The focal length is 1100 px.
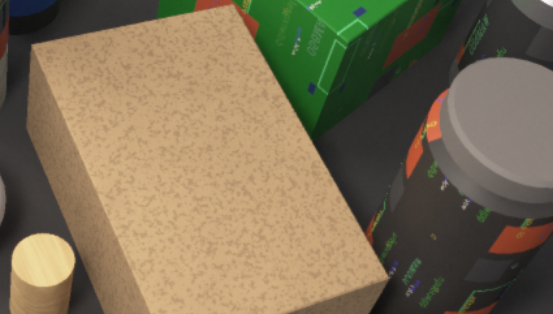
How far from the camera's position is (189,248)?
1.527ft

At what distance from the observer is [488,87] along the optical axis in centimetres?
45.3

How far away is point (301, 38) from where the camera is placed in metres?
0.55

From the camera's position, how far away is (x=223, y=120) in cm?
50.9

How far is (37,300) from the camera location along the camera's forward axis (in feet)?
1.57

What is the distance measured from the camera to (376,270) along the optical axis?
1.572 ft

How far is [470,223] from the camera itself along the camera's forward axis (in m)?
0.45
